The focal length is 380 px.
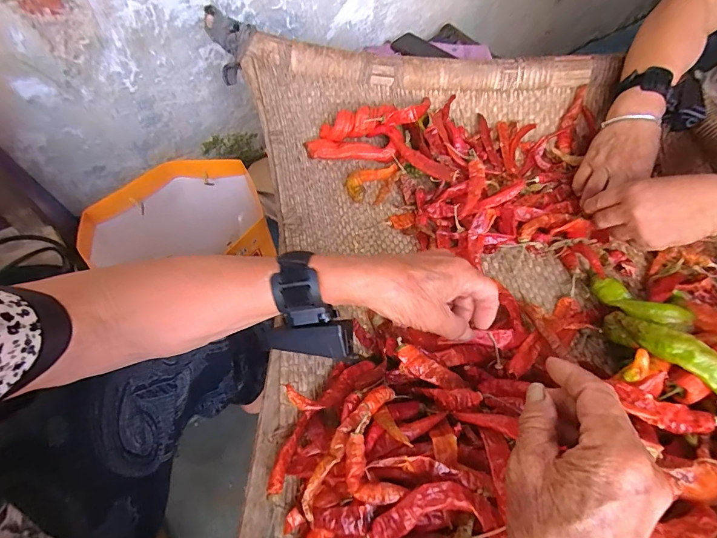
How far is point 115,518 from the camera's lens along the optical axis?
1.113 ft

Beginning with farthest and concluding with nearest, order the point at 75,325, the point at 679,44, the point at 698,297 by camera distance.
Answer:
1. the point at 679,44
2. the point at 698,297
3. the point at 75,325

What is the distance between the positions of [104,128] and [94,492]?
56.1 centimetres

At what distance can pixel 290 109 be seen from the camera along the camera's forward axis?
501 millimetres

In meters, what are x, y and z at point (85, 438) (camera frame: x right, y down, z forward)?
(-0.221, 0.137, 0.305)

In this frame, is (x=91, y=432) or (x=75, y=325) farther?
(x=91, y=432)

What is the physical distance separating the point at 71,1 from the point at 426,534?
28.42 inches

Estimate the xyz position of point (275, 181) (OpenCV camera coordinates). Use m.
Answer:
(-0.100, -0.105, 0.450)

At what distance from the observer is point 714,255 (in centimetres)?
48.8

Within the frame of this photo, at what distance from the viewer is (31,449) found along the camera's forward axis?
0.300 metres

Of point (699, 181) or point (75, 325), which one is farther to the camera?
point (699, 181)

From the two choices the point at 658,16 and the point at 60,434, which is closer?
the point at 60,434

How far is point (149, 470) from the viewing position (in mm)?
341

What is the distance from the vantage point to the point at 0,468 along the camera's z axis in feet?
1.006

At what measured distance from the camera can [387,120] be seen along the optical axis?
0.498 m

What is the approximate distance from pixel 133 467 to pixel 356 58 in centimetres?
52.7

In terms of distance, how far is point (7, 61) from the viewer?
50.6cm

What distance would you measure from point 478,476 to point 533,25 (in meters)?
1.216

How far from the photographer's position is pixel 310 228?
429 millimetres

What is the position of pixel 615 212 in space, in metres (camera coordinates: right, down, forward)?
(0.280, -0.061, 0.410)

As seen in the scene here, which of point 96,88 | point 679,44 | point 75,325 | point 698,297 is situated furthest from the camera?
point 96,88

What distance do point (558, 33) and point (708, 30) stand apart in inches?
34.69

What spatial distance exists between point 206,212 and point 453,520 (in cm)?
60.5
